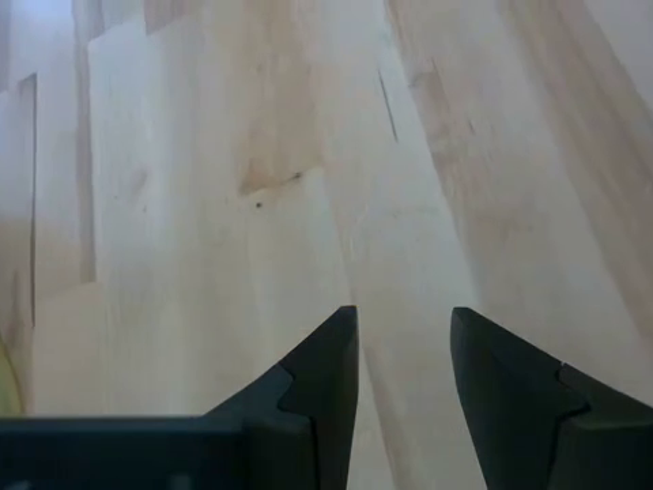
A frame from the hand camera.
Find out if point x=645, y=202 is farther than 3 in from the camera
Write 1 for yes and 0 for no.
1
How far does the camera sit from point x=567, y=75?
The camera is separated from point x=567, y=75 by 6.2 in.
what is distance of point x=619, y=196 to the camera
Point x=619, y=196 is at a depth of 5.5 in.
